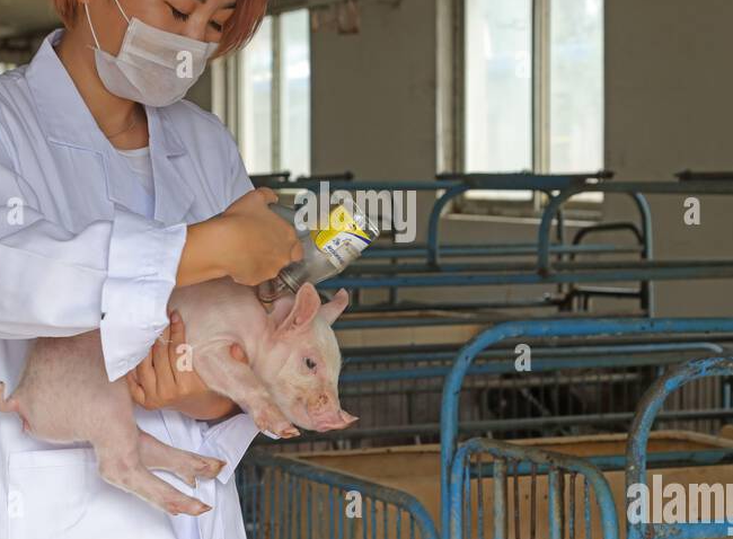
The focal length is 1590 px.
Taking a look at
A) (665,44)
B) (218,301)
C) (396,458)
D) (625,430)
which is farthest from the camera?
(665,44)

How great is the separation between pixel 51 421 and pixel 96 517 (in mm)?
119

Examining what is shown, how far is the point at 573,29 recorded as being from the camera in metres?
9.90

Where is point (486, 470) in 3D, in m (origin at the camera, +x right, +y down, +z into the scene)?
(0.24, 0.41, 3.21)

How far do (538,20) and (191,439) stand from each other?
8.85 metres

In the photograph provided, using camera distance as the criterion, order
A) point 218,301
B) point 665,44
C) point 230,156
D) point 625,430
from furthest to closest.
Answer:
point 665,44
point 625,430
point 230,156
point 218,301

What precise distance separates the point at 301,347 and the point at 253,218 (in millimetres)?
139

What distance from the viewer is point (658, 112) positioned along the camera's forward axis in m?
8.81

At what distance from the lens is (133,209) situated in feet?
5.07

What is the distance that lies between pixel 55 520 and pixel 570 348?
2562mm

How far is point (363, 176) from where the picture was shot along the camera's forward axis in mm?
11975

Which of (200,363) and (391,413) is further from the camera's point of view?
(391,413)

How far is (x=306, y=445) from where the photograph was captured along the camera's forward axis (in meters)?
4.52

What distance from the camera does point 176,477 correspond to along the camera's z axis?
1.47 metres

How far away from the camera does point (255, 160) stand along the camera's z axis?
14.0 metres

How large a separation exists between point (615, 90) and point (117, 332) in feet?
26.9

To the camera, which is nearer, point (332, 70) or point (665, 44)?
point (665, 44)

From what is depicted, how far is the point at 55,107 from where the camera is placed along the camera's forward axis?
4.97 feet

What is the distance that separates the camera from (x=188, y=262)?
123 centimetres

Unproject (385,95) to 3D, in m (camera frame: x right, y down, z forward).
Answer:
(0.13, -1.25, 11.41)

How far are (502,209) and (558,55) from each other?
3.52ft

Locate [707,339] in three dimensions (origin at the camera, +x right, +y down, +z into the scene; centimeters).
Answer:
(112, 23, 522)

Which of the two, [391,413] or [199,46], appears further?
[391,413]
